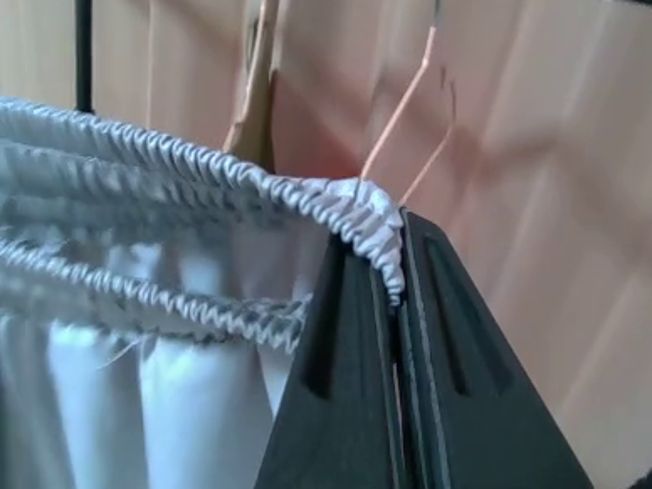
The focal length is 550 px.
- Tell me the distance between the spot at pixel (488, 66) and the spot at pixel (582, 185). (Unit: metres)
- 0.142 m.
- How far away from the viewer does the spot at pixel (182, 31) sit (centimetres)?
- 70.7 cm.
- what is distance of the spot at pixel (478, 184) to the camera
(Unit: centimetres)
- 55.4 cm.
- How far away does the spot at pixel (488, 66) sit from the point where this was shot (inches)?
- 20.0 in.
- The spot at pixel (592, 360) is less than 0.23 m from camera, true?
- Nope.
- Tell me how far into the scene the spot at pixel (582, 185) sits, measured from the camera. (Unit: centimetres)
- 49.9 cm.
